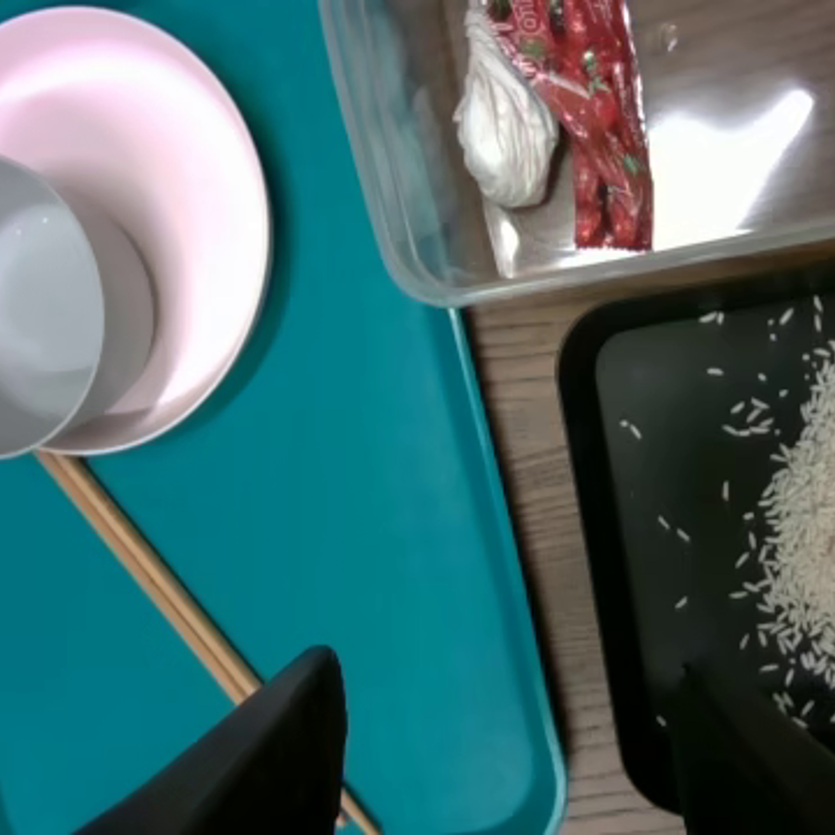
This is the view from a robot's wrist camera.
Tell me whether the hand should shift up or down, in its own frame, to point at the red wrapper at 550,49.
up

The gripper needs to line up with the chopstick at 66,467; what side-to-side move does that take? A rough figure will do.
20 centimeters left

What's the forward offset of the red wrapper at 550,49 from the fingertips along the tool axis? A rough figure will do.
around 22 centimeters

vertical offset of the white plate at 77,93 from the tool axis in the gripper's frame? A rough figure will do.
6 centimeters up

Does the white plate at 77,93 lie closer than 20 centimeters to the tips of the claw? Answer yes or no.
no

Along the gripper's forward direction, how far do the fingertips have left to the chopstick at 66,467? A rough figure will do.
around 23 centimeters

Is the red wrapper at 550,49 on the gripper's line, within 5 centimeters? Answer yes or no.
no

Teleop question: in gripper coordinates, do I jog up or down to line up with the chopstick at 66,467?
down

